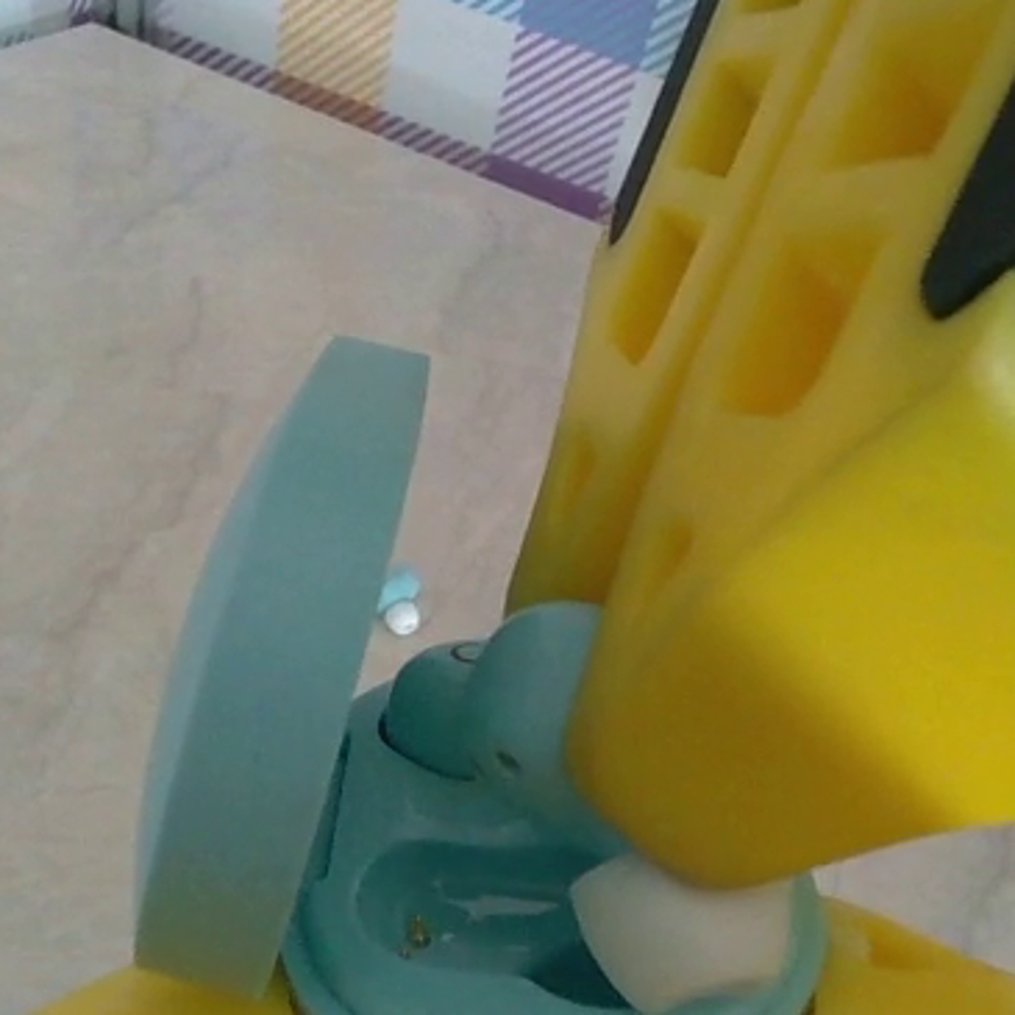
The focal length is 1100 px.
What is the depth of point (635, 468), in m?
0.070
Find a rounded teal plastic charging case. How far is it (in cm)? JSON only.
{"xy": [393, 843], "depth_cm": 7.3}
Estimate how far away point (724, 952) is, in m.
0.065
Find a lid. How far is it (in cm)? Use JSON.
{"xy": [276, 629], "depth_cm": 5.8}
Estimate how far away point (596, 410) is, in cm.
7.8
